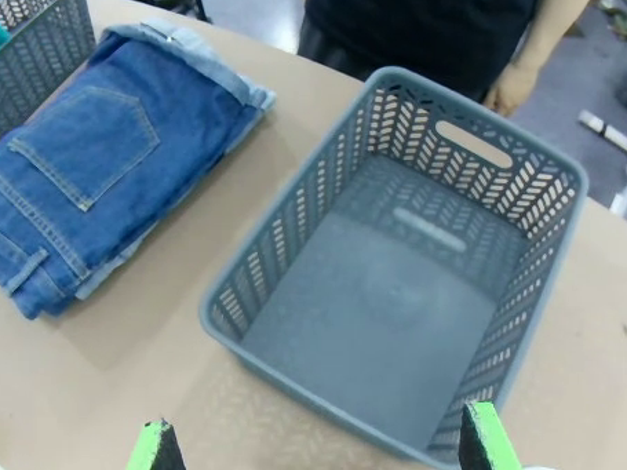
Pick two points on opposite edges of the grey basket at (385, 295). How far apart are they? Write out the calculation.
Real size ≈ 22.1 cm
Opposite edges: (286, 188), (529, 338)
Size in pixels = √((529 − 286)² + (338 − 188)²) = 286 px
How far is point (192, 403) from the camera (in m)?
0.443
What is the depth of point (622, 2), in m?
2.178
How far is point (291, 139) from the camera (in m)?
0.554
